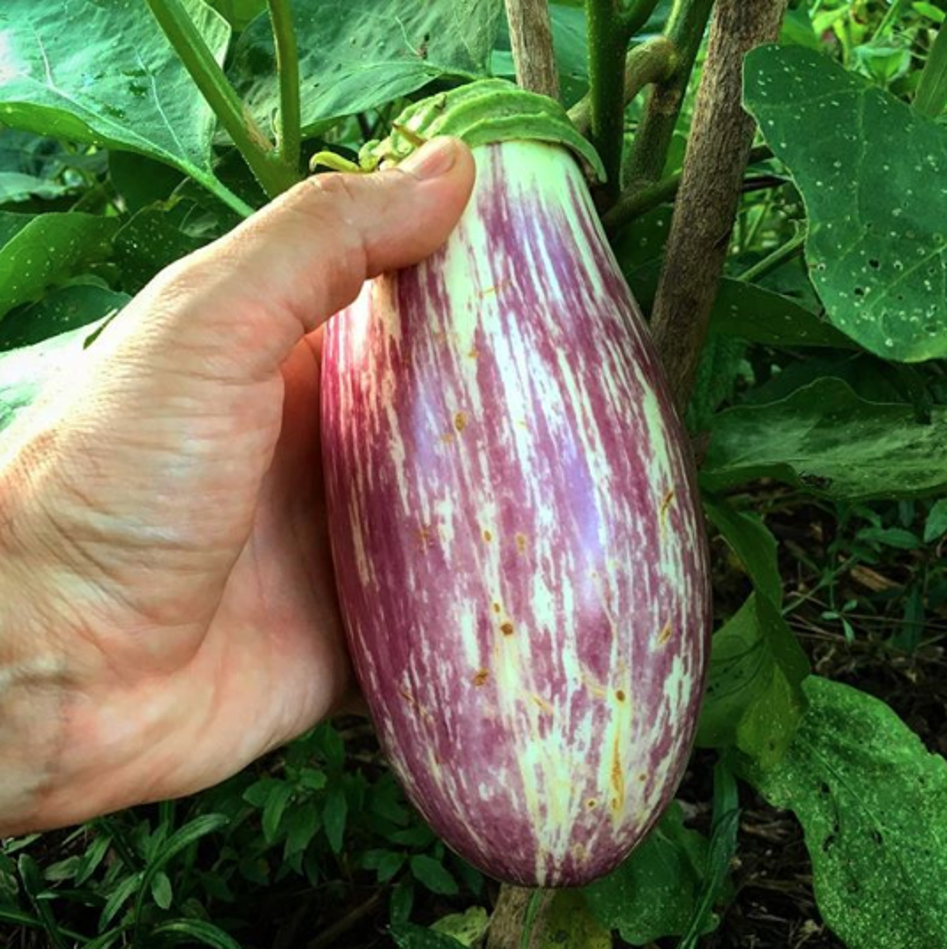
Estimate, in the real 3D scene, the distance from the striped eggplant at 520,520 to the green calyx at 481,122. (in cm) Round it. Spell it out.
nine centimetres
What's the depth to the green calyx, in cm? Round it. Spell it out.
forty-three centimetres
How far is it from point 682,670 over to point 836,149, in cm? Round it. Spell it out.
twelve centimetres
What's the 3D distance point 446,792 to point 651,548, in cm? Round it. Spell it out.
seven centimetres
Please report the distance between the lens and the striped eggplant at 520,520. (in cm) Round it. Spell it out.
forty-one centimetres
